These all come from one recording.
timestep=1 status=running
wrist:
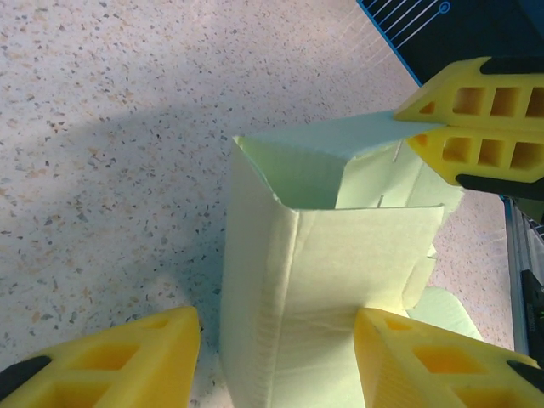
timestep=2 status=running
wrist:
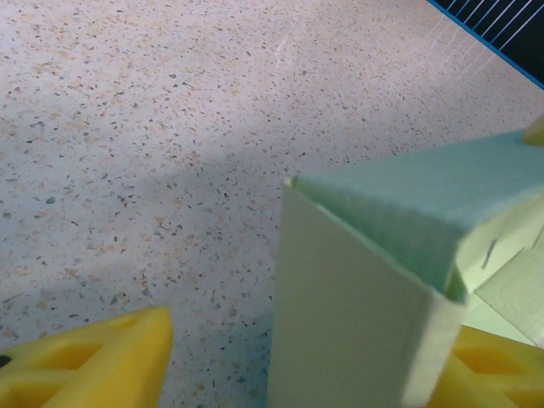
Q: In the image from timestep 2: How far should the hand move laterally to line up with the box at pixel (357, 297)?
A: 1.5 cm right.
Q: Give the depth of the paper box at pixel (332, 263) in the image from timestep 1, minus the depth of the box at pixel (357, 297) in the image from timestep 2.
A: 2.2 cm.
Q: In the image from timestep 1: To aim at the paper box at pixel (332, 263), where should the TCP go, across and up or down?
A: 1.4 cm right / 2.2 cm up.
